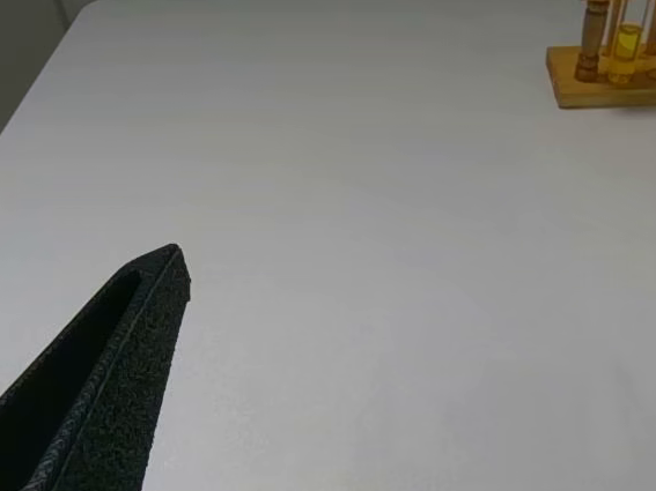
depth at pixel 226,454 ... 33.5 centimetres
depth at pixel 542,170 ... 45.2 centimetres
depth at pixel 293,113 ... 52.9 centimetres
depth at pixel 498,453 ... 31.5 centimetres
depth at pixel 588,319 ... 36.3 centimetres
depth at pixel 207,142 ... 51.5 centimetres
